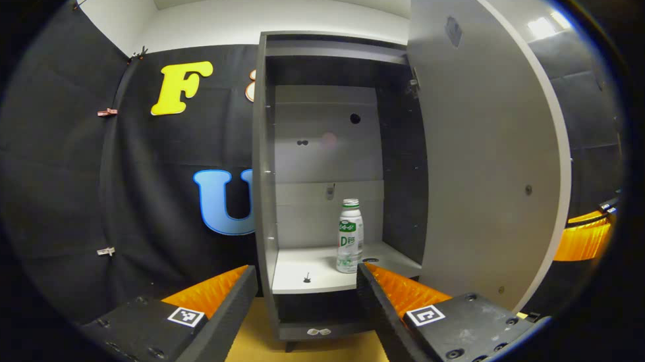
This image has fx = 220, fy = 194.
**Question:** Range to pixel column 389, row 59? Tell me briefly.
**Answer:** 43.6 cm.

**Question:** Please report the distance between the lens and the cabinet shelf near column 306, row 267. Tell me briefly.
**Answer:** Close to 50.3 cm.

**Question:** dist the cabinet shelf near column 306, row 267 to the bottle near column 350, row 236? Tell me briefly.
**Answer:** Just about 15.5 cm.

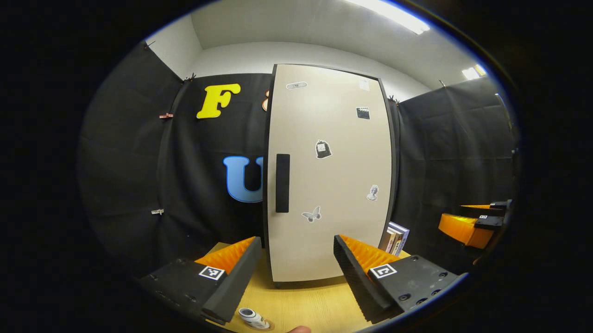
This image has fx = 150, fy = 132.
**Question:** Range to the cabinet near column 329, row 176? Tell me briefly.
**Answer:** 38.4 cm.

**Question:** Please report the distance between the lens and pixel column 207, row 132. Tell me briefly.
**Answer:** Close to 80.4 cm.

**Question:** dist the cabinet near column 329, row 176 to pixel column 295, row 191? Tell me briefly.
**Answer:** Just about 9.9 cm.

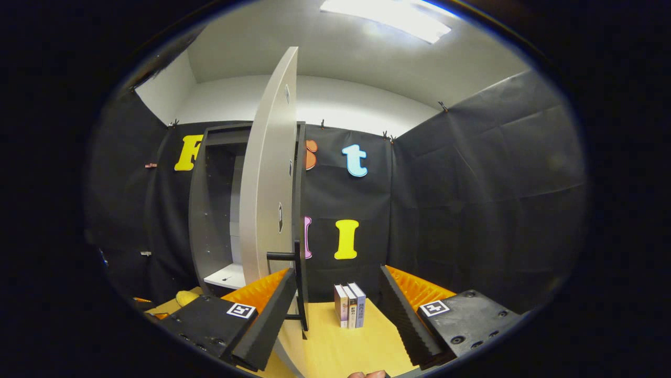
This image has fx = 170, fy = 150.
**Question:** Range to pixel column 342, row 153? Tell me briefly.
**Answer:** 107.8 cm.

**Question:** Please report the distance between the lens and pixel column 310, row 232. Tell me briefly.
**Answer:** Close to 93.5 cm.

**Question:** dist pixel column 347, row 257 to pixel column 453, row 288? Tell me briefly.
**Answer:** Just about 65.0 cm.

